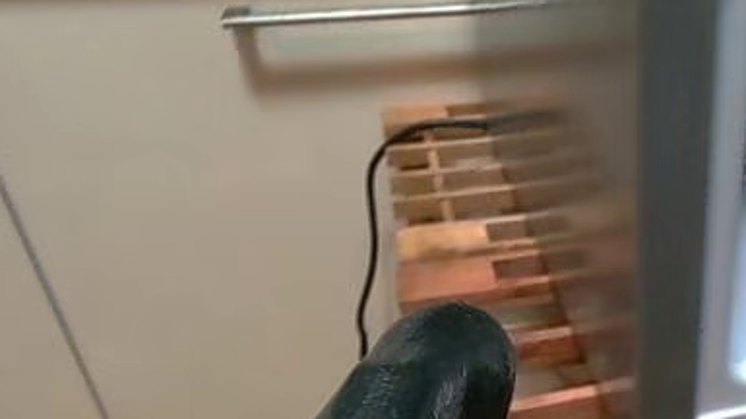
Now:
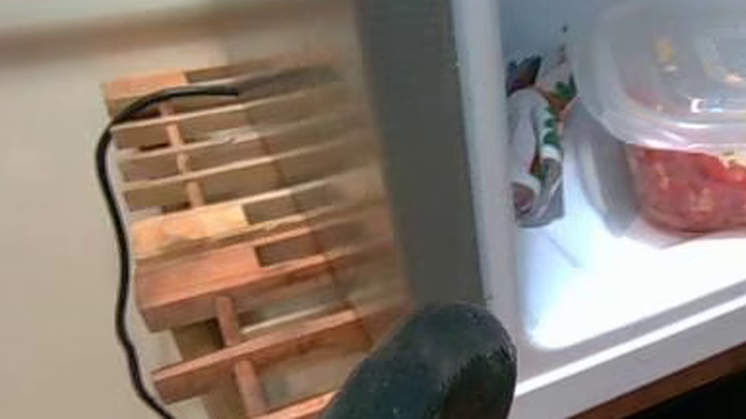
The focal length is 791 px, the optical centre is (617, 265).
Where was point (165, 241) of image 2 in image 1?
[423, 247]
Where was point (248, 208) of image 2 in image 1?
[490, 227]
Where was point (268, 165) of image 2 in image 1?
[507, 193]
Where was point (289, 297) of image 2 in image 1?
[515, 308]
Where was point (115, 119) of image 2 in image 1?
[388, 140]
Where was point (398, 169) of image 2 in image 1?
[647, 209]
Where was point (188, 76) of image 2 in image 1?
[449, 110]
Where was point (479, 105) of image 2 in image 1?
[721, 162]
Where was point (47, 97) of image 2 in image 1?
[337, 119]
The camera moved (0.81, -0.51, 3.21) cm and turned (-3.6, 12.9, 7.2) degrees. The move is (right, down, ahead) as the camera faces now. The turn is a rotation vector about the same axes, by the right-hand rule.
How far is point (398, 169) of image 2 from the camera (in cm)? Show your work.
In image 1: (647, 209)
Lens distortion: small
Without the rotation = (647, 209) rotated by (3.6, -12.9, -7.2) degrees = (456, 165)
Disparity in x = 456 - 398 = 58 px
Pixels from centre = 456 - 617 = -161 px
Depth = (focal length × move right - pixels from centre × move ahead) / disparity = (791 × 0.81 - (-161) × 3.21) / 58 = (640.71 - (-516.81)) / 58 = 1157.52 / 58 = 20.0 cm
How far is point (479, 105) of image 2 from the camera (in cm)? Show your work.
In image 1: (721, 162)
Lens distortion: small
Without the rotation = (721, 162) rotated by (3.6, -12.9, -7.2) degrees = (526, 110)
Disparity in x = 526 - 479 = 47 px
Pixels from centre = 526 - 617 = -91 px
Depth = (focal length × move right - pixels from centre × move ahead) / disparity = (791 × 0.81 - (-91) × 3.21) / 47 = (640.71 - (-292.11)) / 47 = 932.82 / 47 = 19.8 cm
